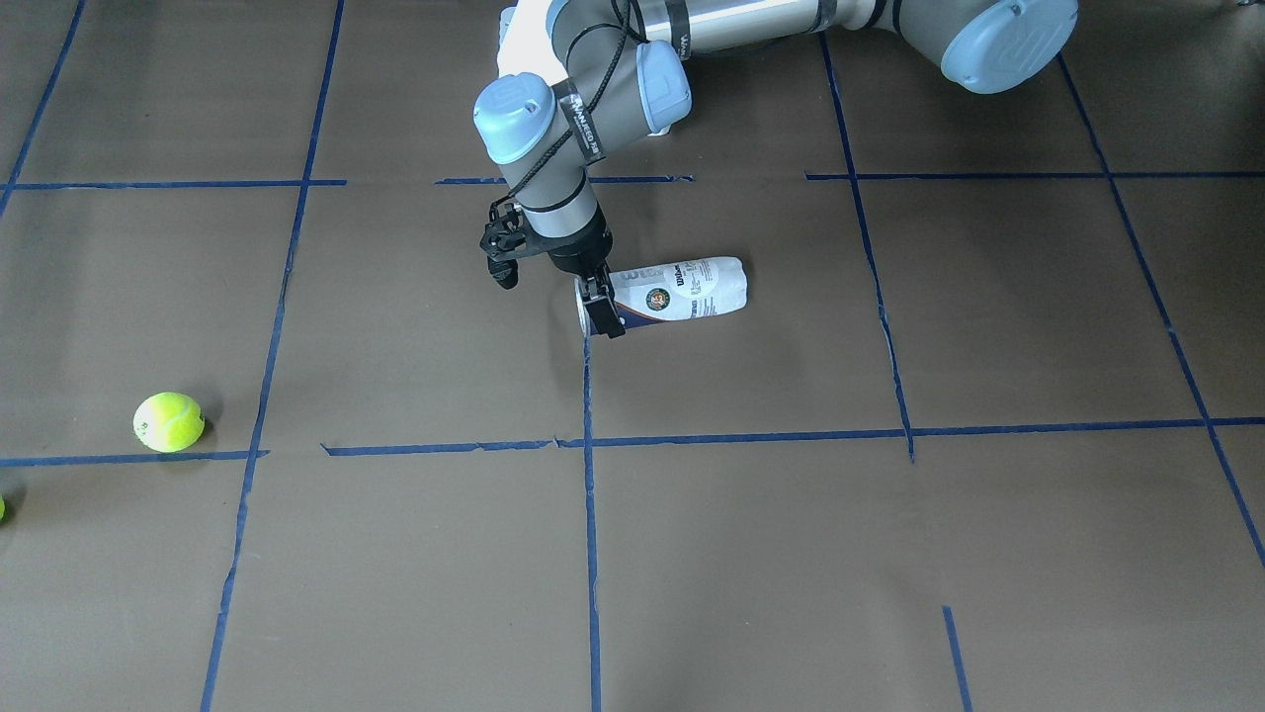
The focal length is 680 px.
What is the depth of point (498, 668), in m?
0.726
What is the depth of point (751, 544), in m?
0.791
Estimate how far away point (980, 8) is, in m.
0.655
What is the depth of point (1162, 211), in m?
1.023
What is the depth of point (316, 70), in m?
1.062
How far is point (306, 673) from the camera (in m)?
0.719
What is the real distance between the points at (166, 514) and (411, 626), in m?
0.313
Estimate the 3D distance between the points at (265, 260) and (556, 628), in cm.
61.7
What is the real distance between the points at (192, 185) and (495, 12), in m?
0.534
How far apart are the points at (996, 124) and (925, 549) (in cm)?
69.1
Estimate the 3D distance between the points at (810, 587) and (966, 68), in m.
0.575
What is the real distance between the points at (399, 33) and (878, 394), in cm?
91.9
